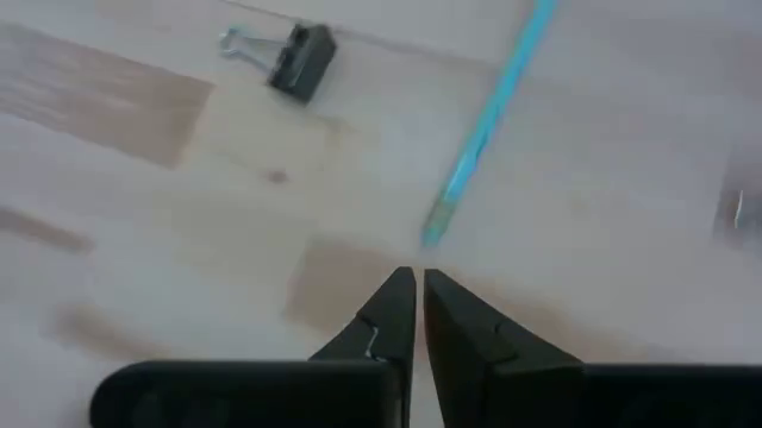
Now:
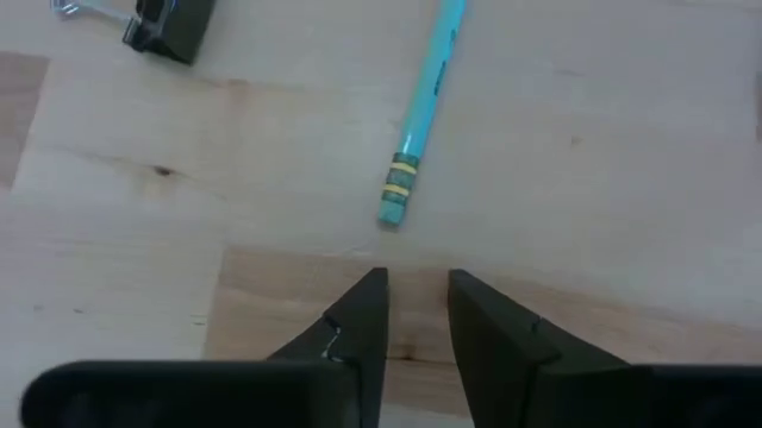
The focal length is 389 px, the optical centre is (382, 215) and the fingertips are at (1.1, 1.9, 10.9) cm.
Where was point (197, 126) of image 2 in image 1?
[306, 148]
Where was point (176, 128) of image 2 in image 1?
[292, 148]
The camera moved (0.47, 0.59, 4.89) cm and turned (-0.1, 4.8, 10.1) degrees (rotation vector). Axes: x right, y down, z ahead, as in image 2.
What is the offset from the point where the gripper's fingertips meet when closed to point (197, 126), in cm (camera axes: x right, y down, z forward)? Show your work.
Match in image 1: (306, 148)
Lens distortion: small
With the camera's turn undone = (306, 148) rotated by (0.1, -4.8, -10.1) degrees = (261, 163)
Parallax in x = 261 - 197 = 64 px
Pixels from centre = 261 - 382 = -121 px
Depth = (focal length * move right - pixels from centre * move ahead) / parallax = (389 * 0.47 - (-121) * 4.89) / 64 = (182.83 - (-591.69)) / 64 = 774.52 / 64 = 12.1 cm
Right of the camera = (x - centre x) * depth / focal length = (197 - 382) * 12.1 / 389 = -5.8 cm
Down from the camera = (y - centre y) * depth / focal length = (126 - 215) * 12.1 / 389 = -2.8 cm
Offset = (right, down, depth) - fingertips = (-5.8, -2.8, 12.1) - (1.1, 1.9, 10.9) = (-6.9, -4.7, 1.2) cm
Would closing now pinch that exact spot? no
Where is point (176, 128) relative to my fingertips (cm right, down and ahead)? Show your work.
Match in image 1: (292, 148)
Lens distortion: small
With the camera's turn undone = (292, 148) rotated by (0.1, -4.8, -10.1) degrees = (246, 166)
Parallax in x = 246 - 176 = 70 px
Pixels from centre = 246 - 382 = -136 px
Depth = (focal length * move right - pixels from centre * move ahead) / parallax = (389 * 0.47 - (-136) * 4.89) / 70 = (182.83 - (-665.04)) / 70 = 847.87 / 70 = 12.1 cm
Right of the camera = (x - centre x) * depth / focal length = (176 - 382) * 12.1 / 389 = -6.4 cm
Down from the camera = (y - centre y) * depth / focal length = (128 - 215) * 12.1 / 389 = -2.7 cm
Offset = (right, down, depth) - fingertips = (-6.4, -2.7, 12.1) - (1.1, 1.9, 10.9) = (-7.5, -4.6, 1.2) cm
Would closing now pinch that exact spot? no
